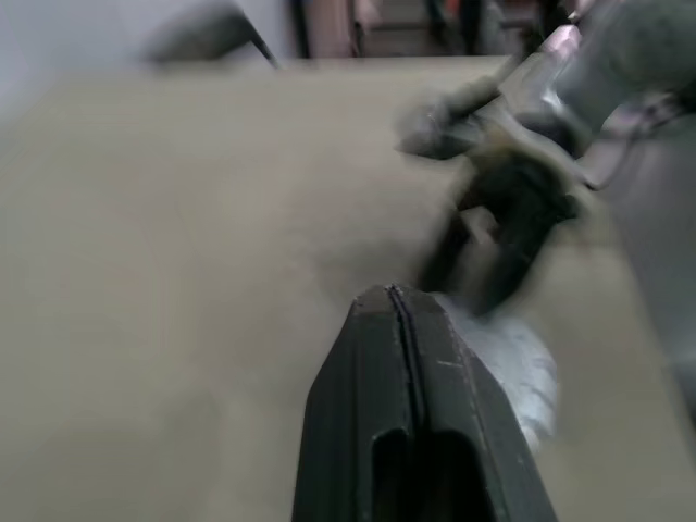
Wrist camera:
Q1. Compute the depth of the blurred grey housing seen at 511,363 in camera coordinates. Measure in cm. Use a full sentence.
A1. The blurred grey housing seen at 511,363 has a depth from the camera of 23.9 centimeters.

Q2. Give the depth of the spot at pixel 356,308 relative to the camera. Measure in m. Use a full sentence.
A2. The range from the camera to the spot at pixel 356,308 is 0.082 meters.

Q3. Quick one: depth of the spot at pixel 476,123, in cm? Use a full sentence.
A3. The spot at pixel 476,123 lies at roughly 26.0 centimeters from the camera.

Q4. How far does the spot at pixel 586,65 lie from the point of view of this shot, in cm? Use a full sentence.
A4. The distance between the lens and the spot at pixel 586,65 is 26.3 centimeters.

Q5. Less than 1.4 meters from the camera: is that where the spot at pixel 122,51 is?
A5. yes

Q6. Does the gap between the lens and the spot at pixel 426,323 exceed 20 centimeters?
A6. no

